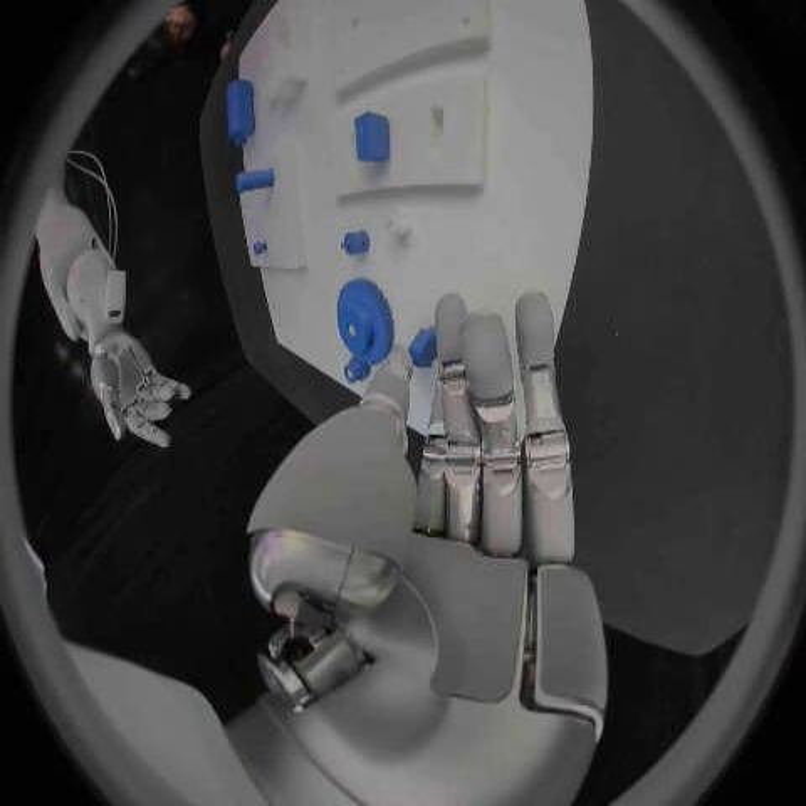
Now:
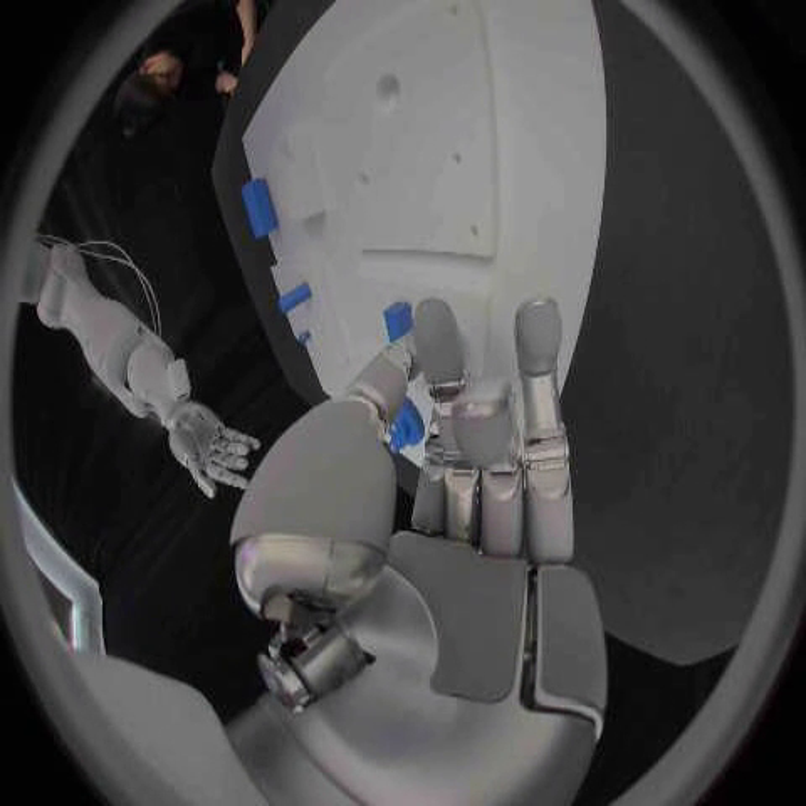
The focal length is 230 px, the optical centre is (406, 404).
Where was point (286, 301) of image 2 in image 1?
[245, 181]
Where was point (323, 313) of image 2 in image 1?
[284, 200]
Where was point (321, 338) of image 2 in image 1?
[278, 243]
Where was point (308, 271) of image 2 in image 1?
[276, 153]
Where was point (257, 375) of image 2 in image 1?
[216, 362]
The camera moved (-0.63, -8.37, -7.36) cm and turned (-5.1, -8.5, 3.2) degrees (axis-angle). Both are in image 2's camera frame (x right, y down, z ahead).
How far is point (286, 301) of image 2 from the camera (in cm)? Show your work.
In image 1: (245, 181)
Lens distortion: too large to triangulate
Depth ≈ 22.0 cm
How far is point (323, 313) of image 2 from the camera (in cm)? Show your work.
In image 1: (284, 200)
Lens distortion: too large to triangulate
Depth ≈ 24.6 cm
